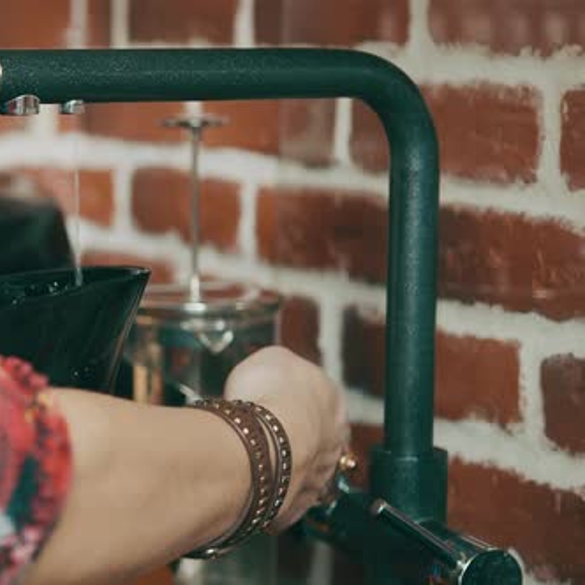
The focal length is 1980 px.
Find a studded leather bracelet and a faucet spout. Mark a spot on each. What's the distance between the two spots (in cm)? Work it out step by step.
Studded leather bracelet: pixel (261, 469), depth: about 103.5 cm
Faucet spout: pixel (409, 198), depth: about 114.0 cm
Offset in the image plane: about 17.5 cm
Depth offset = 114.0 - 103.5 = 10.5 cm
Total distance = sqrt(offset in the image plane^2 + depth offset^2) = sqrt(17.5^2 + 10.5^2) = 20.4 cm
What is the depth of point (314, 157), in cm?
145.5
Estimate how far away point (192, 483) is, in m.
0.990
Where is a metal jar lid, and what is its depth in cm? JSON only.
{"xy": [207, 303], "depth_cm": 132.5}
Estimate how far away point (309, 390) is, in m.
1.137
